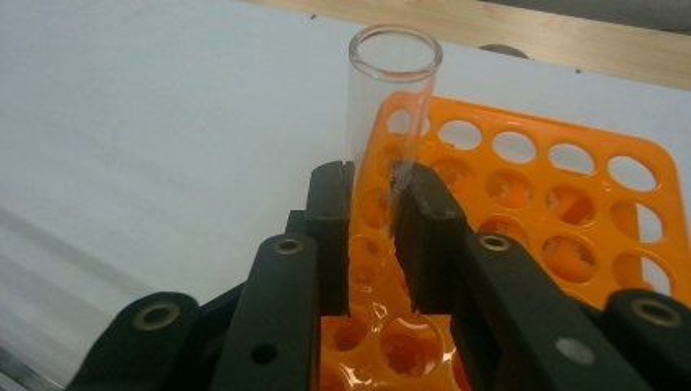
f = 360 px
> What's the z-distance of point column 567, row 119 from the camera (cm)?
Around 22.1 cm.
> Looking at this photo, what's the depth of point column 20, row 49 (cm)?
That's 28.2 cm.
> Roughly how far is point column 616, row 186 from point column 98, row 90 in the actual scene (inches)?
approx 12.4 in
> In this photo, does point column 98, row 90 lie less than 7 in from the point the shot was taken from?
No.
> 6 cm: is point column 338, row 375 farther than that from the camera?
Yes.
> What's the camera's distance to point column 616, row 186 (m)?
I'd estimate 0.136 m.
